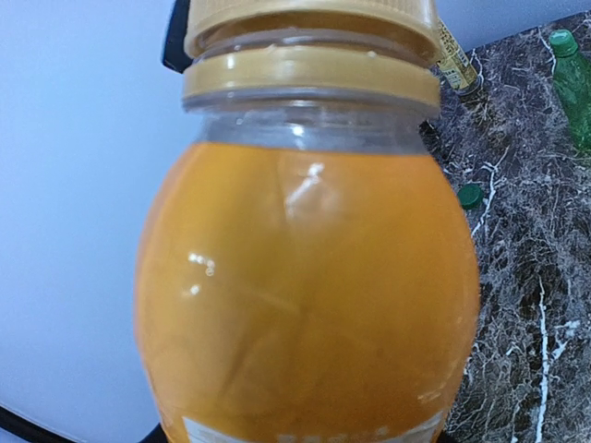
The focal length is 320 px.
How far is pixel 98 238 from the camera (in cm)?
48.5

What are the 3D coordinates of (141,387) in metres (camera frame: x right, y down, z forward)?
(-0.277, 0.312, 0.501)

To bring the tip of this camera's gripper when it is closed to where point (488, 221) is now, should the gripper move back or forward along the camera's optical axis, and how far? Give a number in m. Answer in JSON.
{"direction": "forward", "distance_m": 0.271}

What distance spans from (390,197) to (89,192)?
563mm

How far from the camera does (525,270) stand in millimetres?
285

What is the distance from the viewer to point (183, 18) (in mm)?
97

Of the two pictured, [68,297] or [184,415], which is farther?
[68,297]

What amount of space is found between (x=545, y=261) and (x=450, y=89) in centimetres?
45.9

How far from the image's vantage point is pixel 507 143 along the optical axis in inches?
15.44

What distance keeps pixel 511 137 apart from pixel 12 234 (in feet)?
2.720

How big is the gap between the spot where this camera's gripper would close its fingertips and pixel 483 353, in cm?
29.1

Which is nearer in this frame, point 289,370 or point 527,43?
point 289,370

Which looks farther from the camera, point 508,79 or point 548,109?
point 508,79

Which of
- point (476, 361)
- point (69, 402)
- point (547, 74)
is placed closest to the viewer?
point (476, 361)

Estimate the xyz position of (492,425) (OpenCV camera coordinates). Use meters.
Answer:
(0.200, 0.198, 0.220)

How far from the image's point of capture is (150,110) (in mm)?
539

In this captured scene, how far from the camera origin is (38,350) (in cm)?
40.8

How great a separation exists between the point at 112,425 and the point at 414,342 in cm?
66.0

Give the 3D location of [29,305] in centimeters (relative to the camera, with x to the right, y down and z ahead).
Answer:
(-44.9, 14.3, 40.9)

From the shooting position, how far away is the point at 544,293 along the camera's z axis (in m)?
0.253

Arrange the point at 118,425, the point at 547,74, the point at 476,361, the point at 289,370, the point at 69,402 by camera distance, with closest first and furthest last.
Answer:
1. the point at 289,370
2. the point at 476,361
3. the point at 547,74
4. the point at 69,402
5. the point at 118,425

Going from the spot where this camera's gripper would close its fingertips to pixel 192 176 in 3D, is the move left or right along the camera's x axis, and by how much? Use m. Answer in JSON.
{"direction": "left", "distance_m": 0.020}

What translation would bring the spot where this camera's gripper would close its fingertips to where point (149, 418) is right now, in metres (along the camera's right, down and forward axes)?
(-0.275, 0.332, 0.408)

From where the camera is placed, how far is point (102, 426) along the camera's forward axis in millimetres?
450

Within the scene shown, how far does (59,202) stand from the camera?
45.0 centimetres

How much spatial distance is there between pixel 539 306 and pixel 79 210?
67.1cm

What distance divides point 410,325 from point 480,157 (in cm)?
48.2
